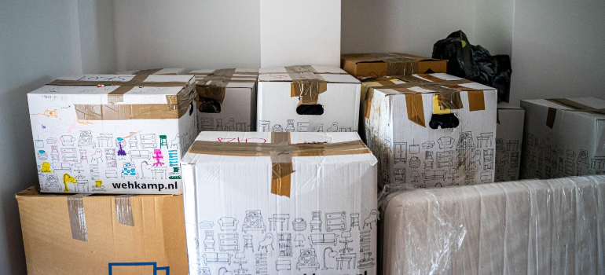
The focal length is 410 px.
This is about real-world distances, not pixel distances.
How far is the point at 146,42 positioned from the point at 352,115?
146cm

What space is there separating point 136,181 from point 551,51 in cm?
207

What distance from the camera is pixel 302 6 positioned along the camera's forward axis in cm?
184

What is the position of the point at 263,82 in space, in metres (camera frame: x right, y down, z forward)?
(-0.13, -0.18, 1.37)

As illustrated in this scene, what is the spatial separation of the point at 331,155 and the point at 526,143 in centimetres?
114

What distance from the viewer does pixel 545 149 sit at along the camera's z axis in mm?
1640

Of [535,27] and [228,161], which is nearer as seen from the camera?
[228,161]

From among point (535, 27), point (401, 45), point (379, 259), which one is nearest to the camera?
point (379, 259)

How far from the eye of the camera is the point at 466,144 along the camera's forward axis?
50.9 inches

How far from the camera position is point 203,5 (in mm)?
2312

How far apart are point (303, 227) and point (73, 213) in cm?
74

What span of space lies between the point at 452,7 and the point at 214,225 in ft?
6.97

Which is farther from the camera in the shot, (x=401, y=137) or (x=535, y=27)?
(x=535, y=27)

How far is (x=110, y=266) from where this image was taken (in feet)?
4.15

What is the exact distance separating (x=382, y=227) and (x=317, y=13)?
1.08 metres

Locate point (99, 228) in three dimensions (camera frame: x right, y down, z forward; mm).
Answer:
(-615, 275, 1253)

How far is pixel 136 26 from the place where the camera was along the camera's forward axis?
7.49 ft

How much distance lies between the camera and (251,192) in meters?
0.97

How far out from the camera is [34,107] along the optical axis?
1.20m

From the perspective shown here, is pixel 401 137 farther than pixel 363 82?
No

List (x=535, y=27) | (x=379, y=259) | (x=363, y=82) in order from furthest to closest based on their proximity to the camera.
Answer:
(x=535, y=27), (x=363, y=82), (x=379, y=259)

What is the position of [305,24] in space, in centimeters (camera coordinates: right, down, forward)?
(1, -51, 186)

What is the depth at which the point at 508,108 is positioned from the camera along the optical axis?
5.66 ft
